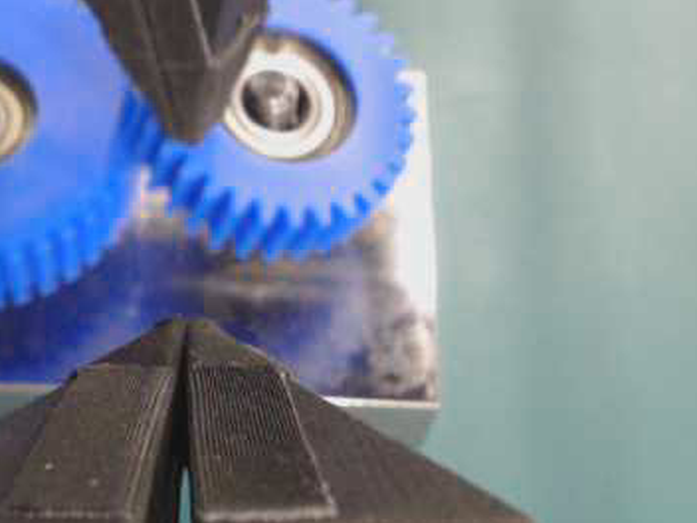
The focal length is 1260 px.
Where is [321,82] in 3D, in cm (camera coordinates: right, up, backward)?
(-0.5, 3.6, -25.2)

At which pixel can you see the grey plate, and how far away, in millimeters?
(395, 375), 279 millimeters

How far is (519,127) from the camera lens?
0.343 m

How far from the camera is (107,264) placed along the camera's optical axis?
11.34 inches

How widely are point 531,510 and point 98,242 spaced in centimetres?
11.4

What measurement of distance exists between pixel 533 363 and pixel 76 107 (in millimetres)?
125

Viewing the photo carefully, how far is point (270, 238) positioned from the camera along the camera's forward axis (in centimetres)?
23.8

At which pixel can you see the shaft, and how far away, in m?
(276,98), 0.250 m

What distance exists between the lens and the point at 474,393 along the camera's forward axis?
30.1 cm

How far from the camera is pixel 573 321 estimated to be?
31.4 centimetres

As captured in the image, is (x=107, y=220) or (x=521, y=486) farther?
(x=521, y=486)

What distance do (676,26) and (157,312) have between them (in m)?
0.177

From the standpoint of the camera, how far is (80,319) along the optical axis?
0.916 feet

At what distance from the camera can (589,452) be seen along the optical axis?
29.6 centimetres

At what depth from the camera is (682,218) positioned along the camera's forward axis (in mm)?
333

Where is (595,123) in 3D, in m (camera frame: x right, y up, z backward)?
(0.065, 0.037, -0.346)

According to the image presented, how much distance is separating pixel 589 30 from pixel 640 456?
0.128 m

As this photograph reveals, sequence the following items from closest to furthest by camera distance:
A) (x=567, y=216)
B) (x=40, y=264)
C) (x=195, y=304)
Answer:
(x=40, y=264) < (x=195, y=304) < (x=567, y=216)

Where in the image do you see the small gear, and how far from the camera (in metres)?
(299, 157), 0.243 metres

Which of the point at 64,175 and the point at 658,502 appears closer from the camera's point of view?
the point at 64,175
